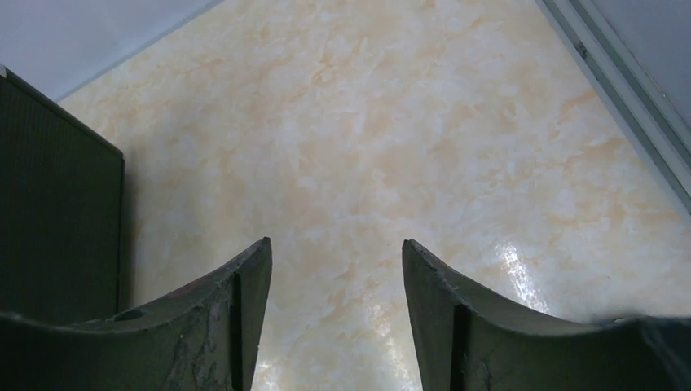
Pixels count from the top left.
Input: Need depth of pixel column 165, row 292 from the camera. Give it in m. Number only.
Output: 0.419
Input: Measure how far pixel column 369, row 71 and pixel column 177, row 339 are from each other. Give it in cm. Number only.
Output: 38.0
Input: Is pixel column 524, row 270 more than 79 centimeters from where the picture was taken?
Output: No.
